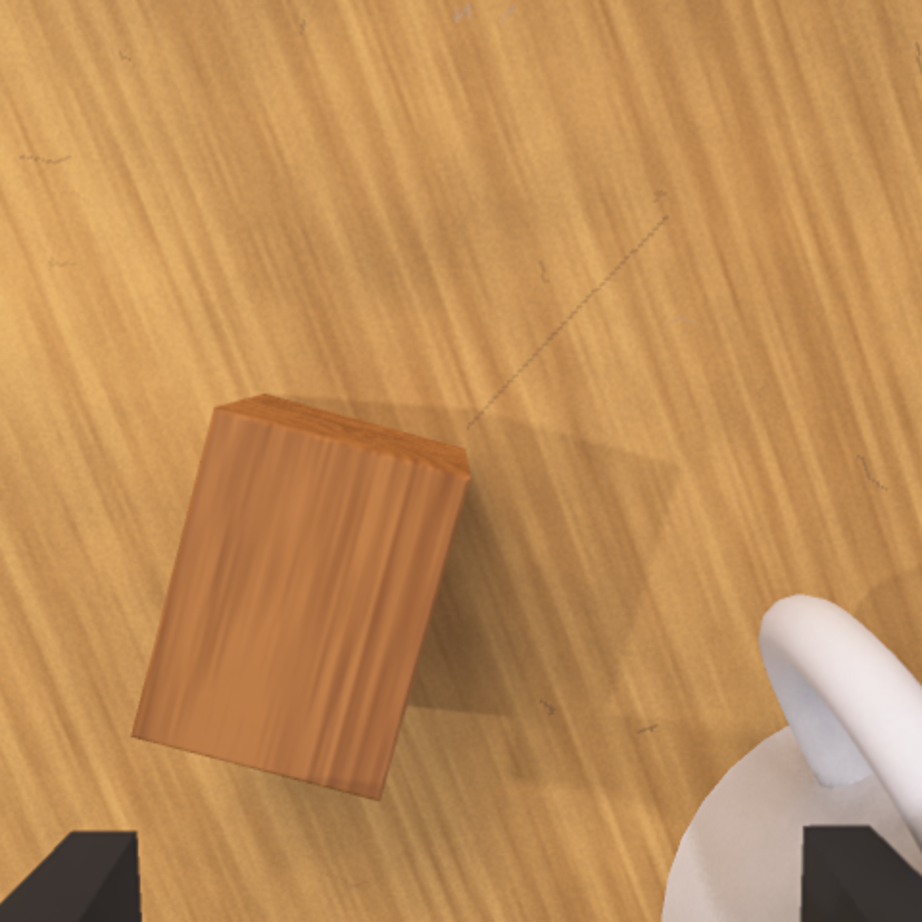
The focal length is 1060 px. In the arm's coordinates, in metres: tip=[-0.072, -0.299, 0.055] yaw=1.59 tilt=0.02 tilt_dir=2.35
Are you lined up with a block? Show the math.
Block: at (302, 592)
Where the gripper would land: (462, 703)
Offset right in the picture: about -0.021 m
Offset up in the picture: about 0.030 m
Picture right, in the arm's axes = (cos(yaw), sin(yaw)) = (cos(1.59), sin(1.59)) = (-0.019, 1.000)
Picture up, in the arm's axes = (-sin(yaw), cos(yaw)) = (-1.000, -0.019)
Move = offset right * picture right + offset up * picture up = -0.021 * (-0.019, 1.000) + 0.030 * (-1.000, -0.019) = (-0.030, -0.022) m
Target = tip + move = (-0.072, -0.299) + (-0.030, -0.022) = (-0.102, -0.321) m
Distance to move = sqrt((-0.030)^2 + (-0.022)^2) = 0.037 m
Lined up (within 0.02 m)? 0.037 >= 0.02, so no
